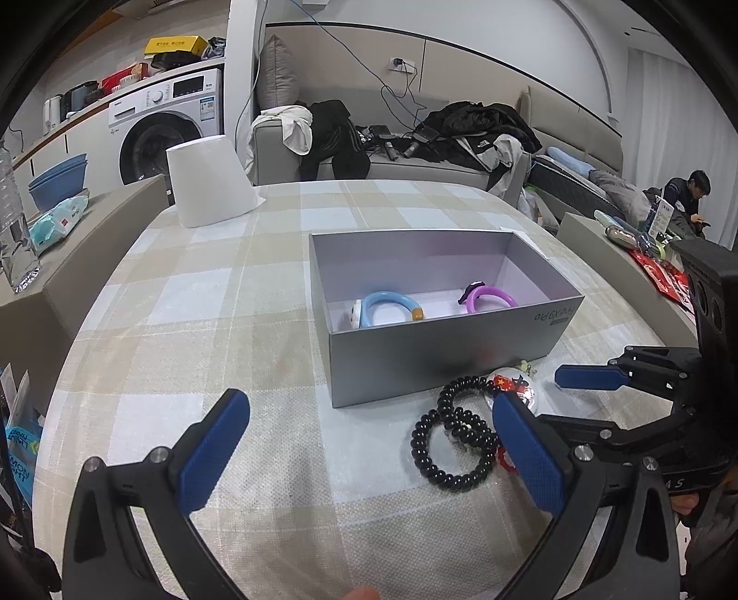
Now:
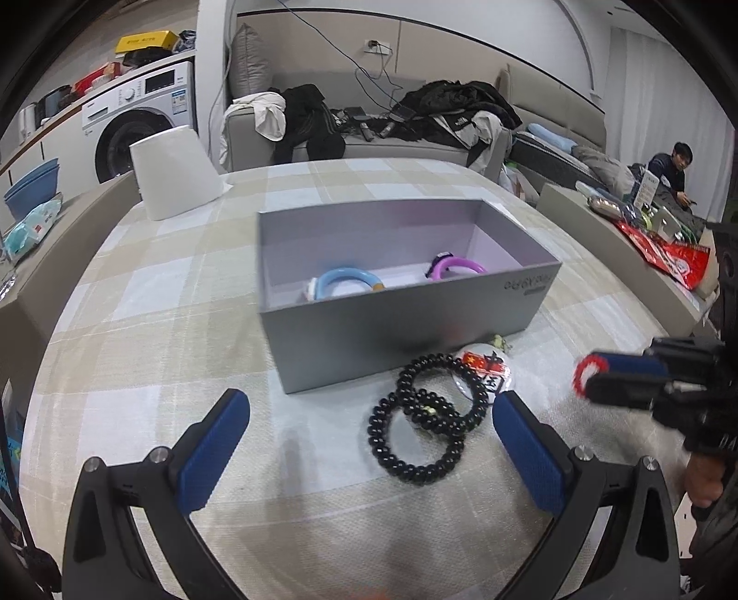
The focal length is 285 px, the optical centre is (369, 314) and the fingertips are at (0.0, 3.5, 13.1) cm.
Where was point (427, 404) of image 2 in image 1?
[464, 420]
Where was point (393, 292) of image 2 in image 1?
[435, 321]
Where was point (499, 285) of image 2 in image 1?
[528, 316]
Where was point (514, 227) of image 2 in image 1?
[541, 260]
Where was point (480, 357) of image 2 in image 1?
[508, 380]
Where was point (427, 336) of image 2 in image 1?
[463, 360]
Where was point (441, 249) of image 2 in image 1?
[474, 278]
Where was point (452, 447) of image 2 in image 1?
[484, 459]
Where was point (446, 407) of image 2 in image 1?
[480, 424]
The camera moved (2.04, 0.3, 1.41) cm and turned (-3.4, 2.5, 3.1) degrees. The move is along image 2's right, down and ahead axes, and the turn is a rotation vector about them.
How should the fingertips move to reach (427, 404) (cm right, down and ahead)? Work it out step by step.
Match in image 1: (464, 420)
Lens distortion: too large to triangulate
Estimated depth ≈ 14.5 cm
Right of the camera ≈ 3.1 cm
Down from the camera ≈ 4.8 cm
Offset = (right, down, depth) - fingertips = (3.1, 4.8, 14.5) - (0.0, 3.5, 13.1) = (3.1, 1.3, 1.4) cm
Between the fingers? maybe
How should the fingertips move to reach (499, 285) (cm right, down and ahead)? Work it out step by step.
Match in image 1: (528, 316)
Lens distortion: too large to triangulate
Estimated depth ≈ 14.3 cm
Right of the camera ≈ 7.1 cm
Down from the camera ≈ -1.6 cm
Offset = (right, down, depth) - fingertips = (7.1, -1.6, 14.3) - (0.0, 3.5, 13.1) = (7.1, -5.1, 1.2) cm
Between the fingers? no
